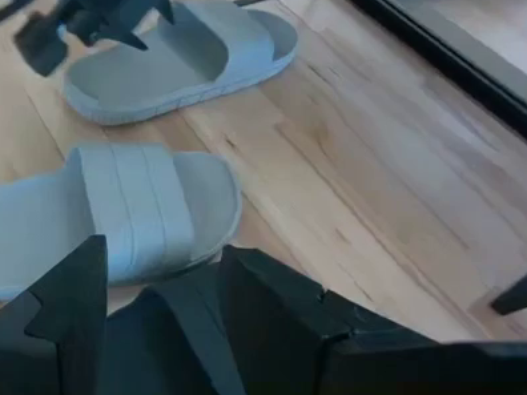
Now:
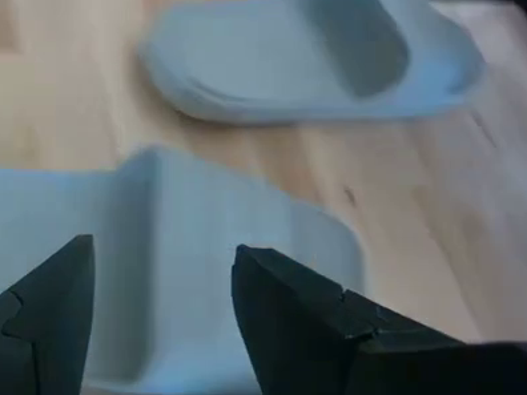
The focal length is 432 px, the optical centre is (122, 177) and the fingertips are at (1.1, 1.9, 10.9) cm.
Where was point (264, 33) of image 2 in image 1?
[141, 60]
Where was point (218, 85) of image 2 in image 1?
[116, 103]
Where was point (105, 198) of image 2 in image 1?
[59, 185]
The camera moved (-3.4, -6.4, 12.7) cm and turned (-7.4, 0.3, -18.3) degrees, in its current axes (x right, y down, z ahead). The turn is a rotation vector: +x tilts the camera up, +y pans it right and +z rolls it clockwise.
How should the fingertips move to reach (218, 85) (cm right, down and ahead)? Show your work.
Same point in image 1: (116, 103)
Lens distortion: small
Corrected for the turn = (116, 103) rotated by (7.4, -0.3, 18.3) degrees = (147, 46)
Disparity in x = 147 - 218 = -71 px
Pixels from centre = 147 - 122 = 25 px
Depth = (focal length * move right - pixels from centre * move ahead) / disparity = (432 * (-3.4) - 25 * 12.7) / (-71) = (-1468.8 - 317.5) / (-71) = -1786.3 / (-71) = 25.2 cm
Right of the camera = (x - centre x) * depth / focal length = (218 - 122) * 25.2 / 432 = 5.6 cm
Down from the camera = (y - centre y) * depth / focal length = (85 - 177) * 25.2 / 432 = -5.4 cm
Offset = (right, down, depth) - fingertips = (5.6, -5.4, 25.2) - (1.1, 1.9, 10.9) = (4.5, -7.3, 14.3) cm
Would closing now pinch that exact spot? no
